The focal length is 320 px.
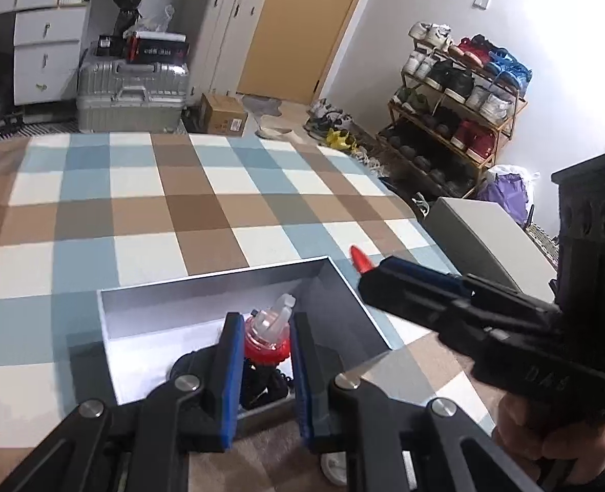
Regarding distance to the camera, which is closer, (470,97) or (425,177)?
(470,97)

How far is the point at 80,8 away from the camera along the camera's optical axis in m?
0.791

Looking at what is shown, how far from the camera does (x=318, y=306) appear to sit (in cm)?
27.5

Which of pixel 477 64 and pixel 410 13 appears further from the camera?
pixel 410 13

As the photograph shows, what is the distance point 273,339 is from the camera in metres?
0.131

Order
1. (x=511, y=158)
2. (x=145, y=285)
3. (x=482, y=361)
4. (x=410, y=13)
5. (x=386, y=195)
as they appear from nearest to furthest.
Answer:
(x=482, y=361) < (x=145, y=285) < (x=386, y=195) < (x=511, y=158) < (x=410, y=13)

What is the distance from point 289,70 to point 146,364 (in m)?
2.345

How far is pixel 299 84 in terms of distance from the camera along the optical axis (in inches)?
87.39

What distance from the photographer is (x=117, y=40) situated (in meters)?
0.956

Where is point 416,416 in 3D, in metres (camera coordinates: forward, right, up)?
(0.071, 0.031, -0.045)

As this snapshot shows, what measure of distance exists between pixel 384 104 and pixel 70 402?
2240 mm

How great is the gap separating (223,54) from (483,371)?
5.276 feet

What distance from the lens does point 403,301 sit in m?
0.132

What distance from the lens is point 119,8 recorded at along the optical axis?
1.120 metres

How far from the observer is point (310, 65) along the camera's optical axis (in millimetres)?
2131

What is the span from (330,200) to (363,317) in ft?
0.866

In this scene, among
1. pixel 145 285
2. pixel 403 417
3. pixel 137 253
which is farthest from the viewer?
pixel 137 253

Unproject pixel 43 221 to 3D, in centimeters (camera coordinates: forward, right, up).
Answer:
(23.9, -25.9, 2.6)

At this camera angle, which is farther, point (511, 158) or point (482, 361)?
point (511, 158)

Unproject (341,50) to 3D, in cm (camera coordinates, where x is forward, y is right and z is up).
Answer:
(211.8, 34.8, 151.5)

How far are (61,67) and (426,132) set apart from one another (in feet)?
6.309

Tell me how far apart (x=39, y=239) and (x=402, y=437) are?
0.322 metres

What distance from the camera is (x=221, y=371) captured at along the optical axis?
8.3 centimetres
